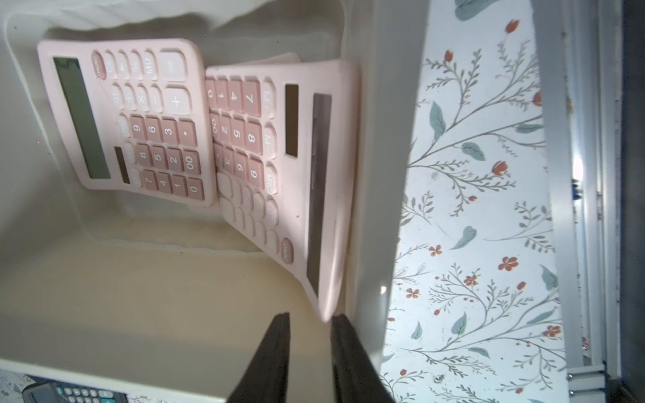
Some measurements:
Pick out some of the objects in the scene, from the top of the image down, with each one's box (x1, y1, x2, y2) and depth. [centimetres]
1. pink calculator: [38, 39, 216, 207]; 17.8 cm
2. pink calculator: [205, 60, 359, 322]; 12.5 cm

